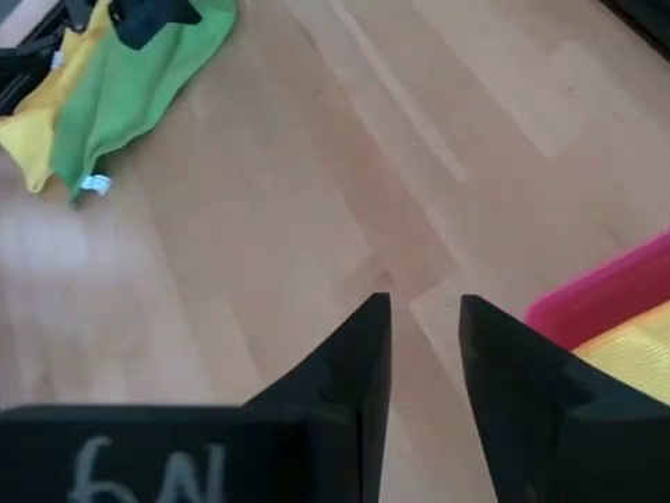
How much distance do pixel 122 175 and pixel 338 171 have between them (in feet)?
0.910

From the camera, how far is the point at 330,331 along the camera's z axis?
0.363m

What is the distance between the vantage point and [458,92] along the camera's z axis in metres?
0.354

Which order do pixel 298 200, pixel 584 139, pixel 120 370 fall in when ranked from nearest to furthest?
pixel 584 139 → pixel 298 200 → pixel 120 370

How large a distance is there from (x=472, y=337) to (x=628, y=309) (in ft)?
0.660

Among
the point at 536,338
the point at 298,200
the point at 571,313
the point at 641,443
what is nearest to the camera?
the point at 641,443

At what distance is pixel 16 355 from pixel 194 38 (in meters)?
0.408

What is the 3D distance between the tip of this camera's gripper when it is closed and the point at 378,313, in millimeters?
14

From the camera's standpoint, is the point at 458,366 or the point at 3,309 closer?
the point at 458,366

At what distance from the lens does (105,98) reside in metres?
0.521

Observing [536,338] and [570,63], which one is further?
[570,63]

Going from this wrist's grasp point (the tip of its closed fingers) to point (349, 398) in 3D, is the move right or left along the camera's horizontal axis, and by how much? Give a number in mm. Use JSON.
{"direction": "left", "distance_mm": 18}

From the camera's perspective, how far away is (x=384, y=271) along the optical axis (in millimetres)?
352

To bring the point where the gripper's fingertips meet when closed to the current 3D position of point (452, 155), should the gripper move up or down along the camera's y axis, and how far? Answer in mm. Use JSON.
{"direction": "up", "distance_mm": 92}

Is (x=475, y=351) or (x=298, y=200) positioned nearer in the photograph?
(x=475, y=351)

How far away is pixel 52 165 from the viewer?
542mm

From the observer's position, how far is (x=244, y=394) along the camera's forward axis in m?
0.389

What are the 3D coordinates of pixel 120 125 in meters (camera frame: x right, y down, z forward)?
(-0.231, -0.138, 0.517)

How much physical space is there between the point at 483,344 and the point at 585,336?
7.82 inches

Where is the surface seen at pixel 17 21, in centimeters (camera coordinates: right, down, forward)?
(-46.3, -33.7, 70.7)

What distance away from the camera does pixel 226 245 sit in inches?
17.09

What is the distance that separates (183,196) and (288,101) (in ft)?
0.471

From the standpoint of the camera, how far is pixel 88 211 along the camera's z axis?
1.786ft

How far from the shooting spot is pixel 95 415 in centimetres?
3.7

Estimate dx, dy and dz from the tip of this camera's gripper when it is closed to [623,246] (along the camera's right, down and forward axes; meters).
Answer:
(0.164, -0.022, 0.167)

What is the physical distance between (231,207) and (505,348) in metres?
0.389

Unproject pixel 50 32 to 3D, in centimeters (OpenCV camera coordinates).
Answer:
(-37.5, -29.0, 63.6)
